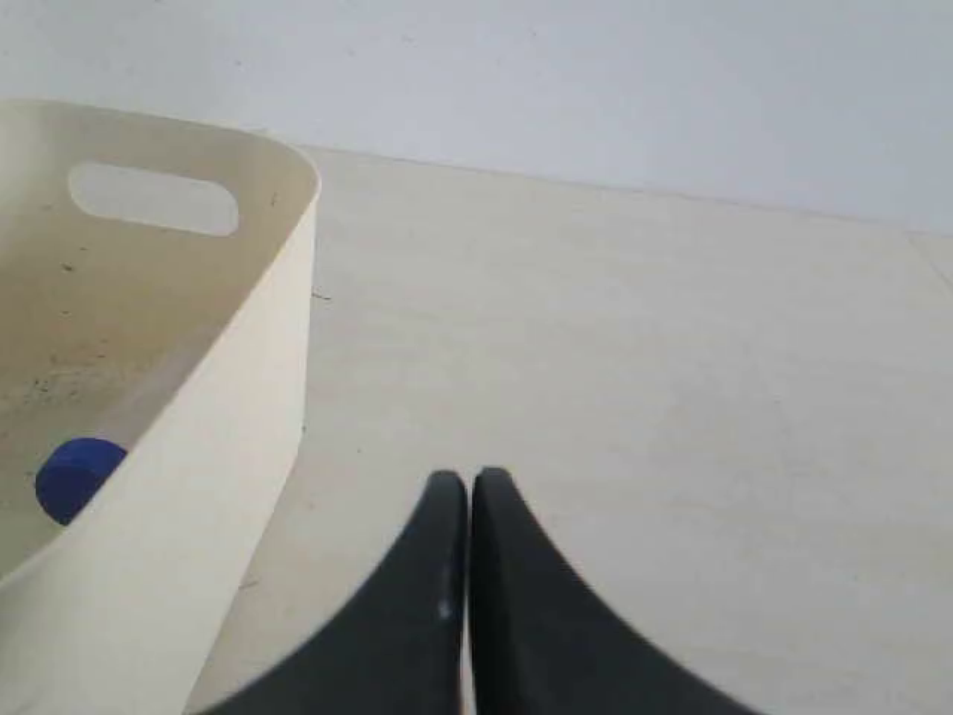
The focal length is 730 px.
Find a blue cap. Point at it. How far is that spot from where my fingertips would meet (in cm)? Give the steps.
Where the fingertips would meet: at (471, 522), depth: about 12.0 cm
Blue cap: at (78, 475), depth: about 25.4 cm
Forward = object depth - fingertip depth = 25.4 - 12.0 = 13.4 cm
Right of the fingertips: about -13.5 cm
Down from the fingertips: about 1.9 cm
Total distance = sqrt(forward^2 + right^2 + down^2) = sqrt(13.4^2 + (-13.5)^2 + 1.9^2) = 19.1 cm
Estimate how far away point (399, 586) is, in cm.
8.2
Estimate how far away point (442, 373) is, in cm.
42.1
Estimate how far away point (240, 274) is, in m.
0.350
